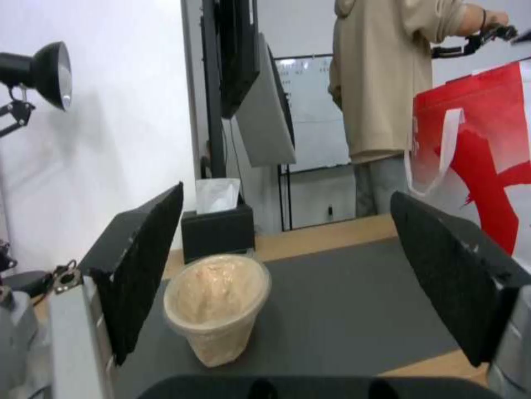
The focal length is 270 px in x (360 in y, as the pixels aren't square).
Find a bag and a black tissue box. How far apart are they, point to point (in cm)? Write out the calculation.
Bag: pixel (467, 164), depth ≈ 51.3 cm
Black tissue box: pixel (225, 231), depth ≈ 75.8 cm
Gap across the image ≈ 51.4 cm
Depth gap = 75.8 - 51.3 = 24.5 cm
Straight-line distance = sqrt(gap across the image^2 + depth gap^2) = sqrt(51.4^2 + 24.5^2) = 56.9 cm
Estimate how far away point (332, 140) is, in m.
3.15
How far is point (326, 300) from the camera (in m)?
0.49
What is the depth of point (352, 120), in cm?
133.4
